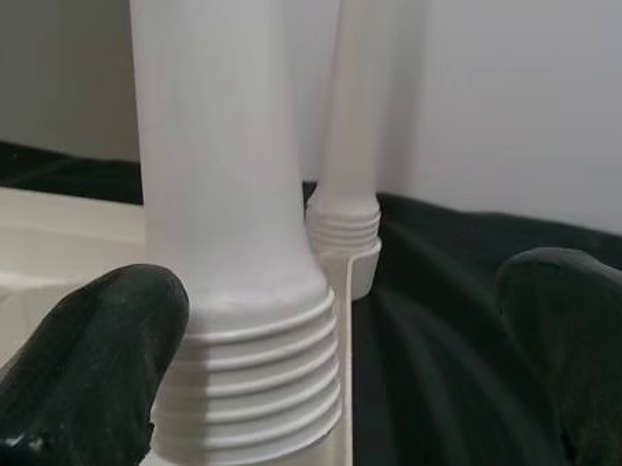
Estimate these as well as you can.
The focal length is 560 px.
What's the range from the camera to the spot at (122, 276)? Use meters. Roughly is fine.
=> 0.09 meters.
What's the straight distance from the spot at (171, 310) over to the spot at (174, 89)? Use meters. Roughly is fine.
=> 0.04 meters.
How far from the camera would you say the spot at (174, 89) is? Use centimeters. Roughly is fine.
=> 11 centimeters.
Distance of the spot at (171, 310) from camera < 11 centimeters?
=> Yes.
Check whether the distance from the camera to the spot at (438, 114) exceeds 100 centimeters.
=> No.
